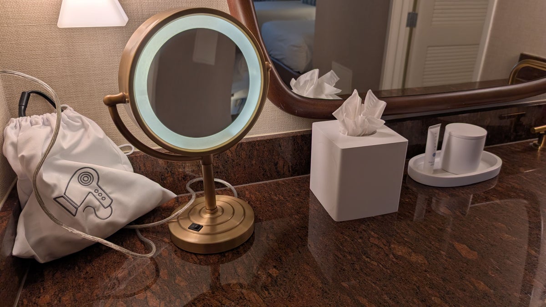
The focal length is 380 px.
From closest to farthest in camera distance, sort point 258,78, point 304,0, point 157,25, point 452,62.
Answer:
point 157,25, point 258,78, point 304,0, point 452,62

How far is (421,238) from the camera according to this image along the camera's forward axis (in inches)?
28.0

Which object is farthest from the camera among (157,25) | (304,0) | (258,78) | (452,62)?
(452,62)

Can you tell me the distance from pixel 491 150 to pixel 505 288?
1.88 ft

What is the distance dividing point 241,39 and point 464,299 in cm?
52

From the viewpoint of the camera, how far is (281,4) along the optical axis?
0.75 metres

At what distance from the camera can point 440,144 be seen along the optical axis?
1.04m

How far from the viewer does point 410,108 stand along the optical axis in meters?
0.91

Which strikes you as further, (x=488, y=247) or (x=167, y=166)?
(x=167, y=166)

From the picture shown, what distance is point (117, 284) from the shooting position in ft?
1.96

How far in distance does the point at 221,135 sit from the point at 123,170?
0.21m

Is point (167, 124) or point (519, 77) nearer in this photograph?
point (167, 124)

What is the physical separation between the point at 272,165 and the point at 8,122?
0.52 metres

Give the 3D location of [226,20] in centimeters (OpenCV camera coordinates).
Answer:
(-7, -20, 58)

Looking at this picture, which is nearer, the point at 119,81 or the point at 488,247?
the point at 119,81

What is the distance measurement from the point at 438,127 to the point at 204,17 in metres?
0.58

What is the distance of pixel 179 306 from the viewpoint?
22.0 inches

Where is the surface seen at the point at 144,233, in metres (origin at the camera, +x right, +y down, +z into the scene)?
(-0.24, 0.15, 0.72)

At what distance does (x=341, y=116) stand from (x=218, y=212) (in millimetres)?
301

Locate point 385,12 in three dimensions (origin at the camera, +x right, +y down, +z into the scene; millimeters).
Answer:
(250, -314, 856)

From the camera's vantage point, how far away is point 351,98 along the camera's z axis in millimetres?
756

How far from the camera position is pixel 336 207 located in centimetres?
74

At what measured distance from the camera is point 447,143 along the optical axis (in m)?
0.90
